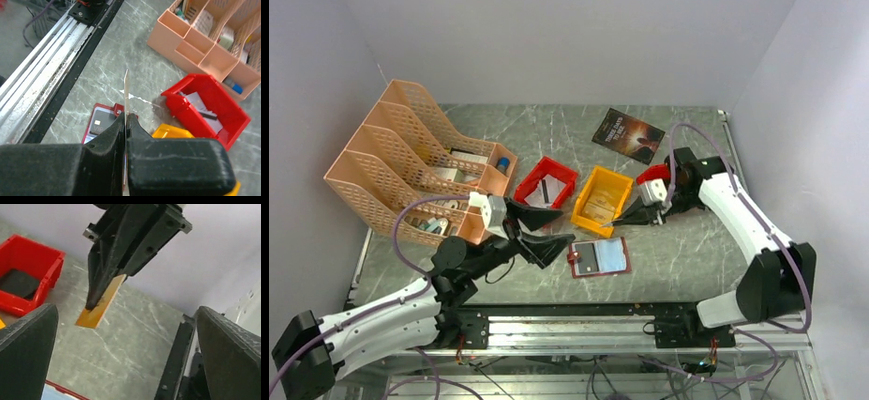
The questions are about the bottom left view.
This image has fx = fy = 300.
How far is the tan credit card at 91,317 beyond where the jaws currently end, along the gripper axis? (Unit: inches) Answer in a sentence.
The remaining forward travel before the fingers are even with the tan credit card at 91,317 is 2.9 in.
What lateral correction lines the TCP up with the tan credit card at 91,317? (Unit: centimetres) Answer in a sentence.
To be in line with the tan credit card at 91,317, the fingertips should slide 4.0 cm left.
